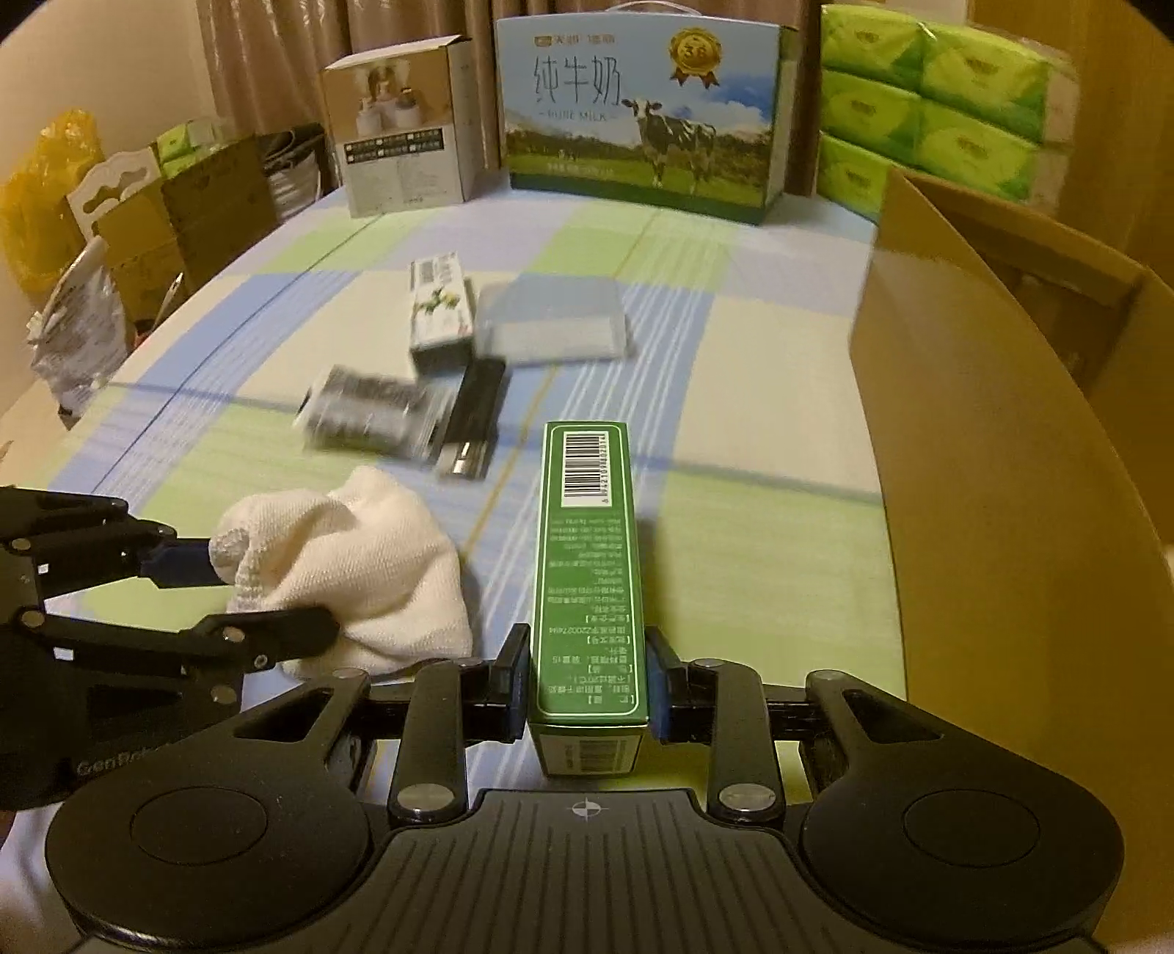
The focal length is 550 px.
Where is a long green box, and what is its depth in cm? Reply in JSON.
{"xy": [587, 557], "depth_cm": 14.3}
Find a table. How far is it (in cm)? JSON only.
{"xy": [734, 381], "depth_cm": 29.8}
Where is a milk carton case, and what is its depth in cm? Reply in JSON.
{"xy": [638, 110], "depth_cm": 40.4}
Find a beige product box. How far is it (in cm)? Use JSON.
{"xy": [400, 125], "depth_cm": 42.5}
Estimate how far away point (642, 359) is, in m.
0.313
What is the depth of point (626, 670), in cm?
12.2
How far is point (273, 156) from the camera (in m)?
1.039
